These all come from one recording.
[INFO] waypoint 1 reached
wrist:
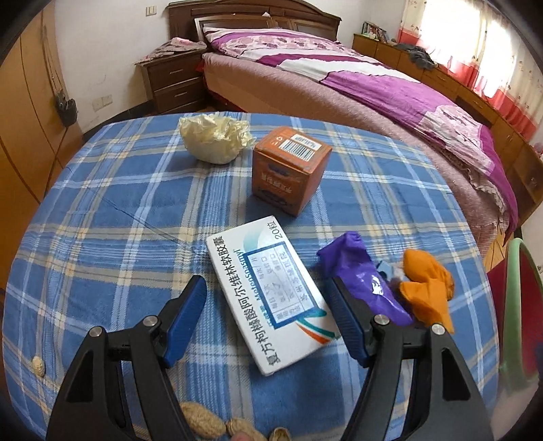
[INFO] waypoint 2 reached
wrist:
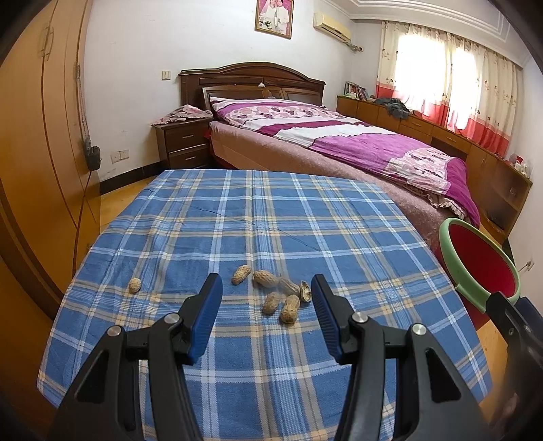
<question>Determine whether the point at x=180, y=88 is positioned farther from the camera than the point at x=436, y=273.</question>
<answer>Yes</answer>
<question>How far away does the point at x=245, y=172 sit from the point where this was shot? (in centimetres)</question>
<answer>48.5</answer>
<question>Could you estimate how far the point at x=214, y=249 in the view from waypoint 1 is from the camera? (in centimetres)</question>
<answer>12.3</answer>
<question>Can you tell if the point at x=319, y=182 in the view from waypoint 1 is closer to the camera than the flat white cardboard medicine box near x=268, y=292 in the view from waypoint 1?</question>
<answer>No</answer>
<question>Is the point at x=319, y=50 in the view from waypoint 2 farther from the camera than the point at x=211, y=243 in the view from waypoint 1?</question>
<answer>Yes</answer>
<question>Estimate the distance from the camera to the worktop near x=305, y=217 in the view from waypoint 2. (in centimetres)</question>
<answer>35.1</answer>
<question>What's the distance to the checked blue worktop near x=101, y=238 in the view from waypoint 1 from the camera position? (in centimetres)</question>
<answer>13.8</answer>
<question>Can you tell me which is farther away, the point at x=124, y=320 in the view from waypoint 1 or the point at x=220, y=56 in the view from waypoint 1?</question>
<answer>point at x=220, y=56 in the view from waypoint 1</answer>
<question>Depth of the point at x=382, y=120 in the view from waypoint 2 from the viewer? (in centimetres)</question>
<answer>254.5</answer>
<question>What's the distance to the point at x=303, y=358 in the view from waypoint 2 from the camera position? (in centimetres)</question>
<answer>16.5</answer>
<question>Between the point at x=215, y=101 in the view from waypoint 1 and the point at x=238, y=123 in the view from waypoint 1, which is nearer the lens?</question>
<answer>point at x=238, y=123 in the view from waypoint 1</answer>
